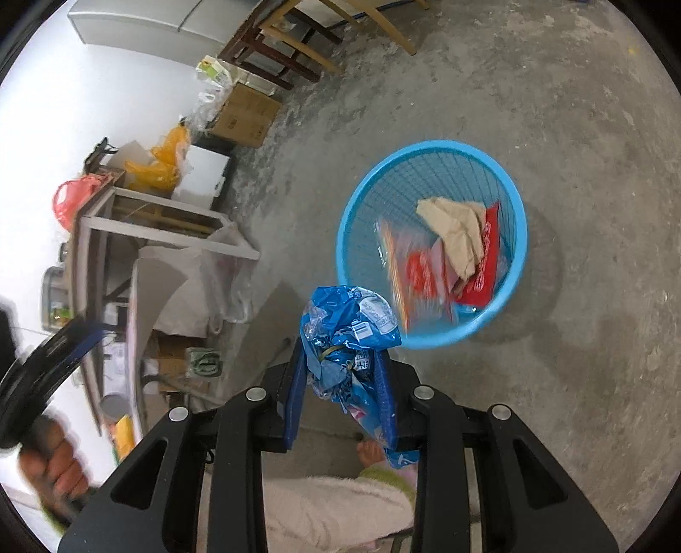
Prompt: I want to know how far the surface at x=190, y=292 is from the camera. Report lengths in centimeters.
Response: The depth is 129.4cm.

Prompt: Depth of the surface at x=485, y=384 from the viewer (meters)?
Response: Its depth is about 0.384m.

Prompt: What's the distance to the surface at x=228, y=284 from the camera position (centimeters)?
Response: Looks like 108.0cm.

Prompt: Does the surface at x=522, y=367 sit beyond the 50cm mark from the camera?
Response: no

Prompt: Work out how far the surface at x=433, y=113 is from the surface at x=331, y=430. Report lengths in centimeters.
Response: That's roughly 85.8cm.

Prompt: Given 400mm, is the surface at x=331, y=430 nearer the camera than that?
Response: no

